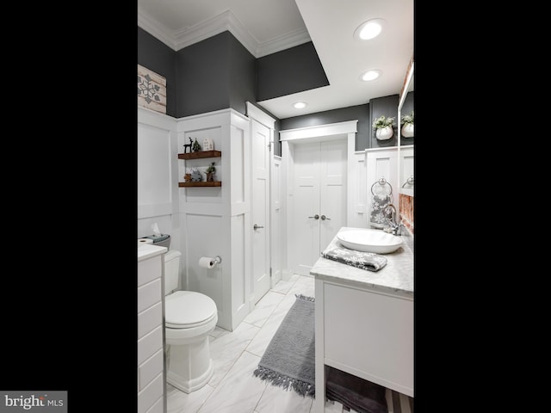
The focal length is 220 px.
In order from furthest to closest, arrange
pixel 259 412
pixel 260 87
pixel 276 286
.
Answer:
pixel 276 286 → pixel 260 87 → pixel 259 412

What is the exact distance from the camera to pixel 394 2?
42.5 inches

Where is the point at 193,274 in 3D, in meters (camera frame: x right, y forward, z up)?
(-0.74, 1.94, -0.62)

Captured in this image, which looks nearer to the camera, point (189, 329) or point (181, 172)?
point (189, 329)

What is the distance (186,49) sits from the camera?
1.86 m

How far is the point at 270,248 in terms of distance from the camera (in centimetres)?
247

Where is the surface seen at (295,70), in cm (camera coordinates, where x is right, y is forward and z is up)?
(18, 193, 122)

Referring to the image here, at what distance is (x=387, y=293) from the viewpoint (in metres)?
0.92

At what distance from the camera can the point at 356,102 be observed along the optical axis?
2.25m

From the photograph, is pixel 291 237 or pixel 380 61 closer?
pixel 380 61

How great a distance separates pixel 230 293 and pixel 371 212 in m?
1.55

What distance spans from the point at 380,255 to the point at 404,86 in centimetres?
129

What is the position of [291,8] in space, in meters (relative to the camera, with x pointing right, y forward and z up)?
(0.12, 1.60, 1.47)

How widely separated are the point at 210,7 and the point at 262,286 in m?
2.47

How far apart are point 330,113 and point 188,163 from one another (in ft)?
5.37

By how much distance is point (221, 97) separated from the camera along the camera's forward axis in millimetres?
1733

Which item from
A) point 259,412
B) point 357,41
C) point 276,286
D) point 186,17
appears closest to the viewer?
point 259,412

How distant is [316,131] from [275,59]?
2.79 ft

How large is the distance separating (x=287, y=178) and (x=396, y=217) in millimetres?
1349

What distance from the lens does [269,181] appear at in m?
2.43

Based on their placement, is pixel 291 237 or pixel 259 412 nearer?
pixel 259 412

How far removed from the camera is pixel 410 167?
1302 mm

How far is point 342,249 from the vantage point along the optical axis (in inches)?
51.9
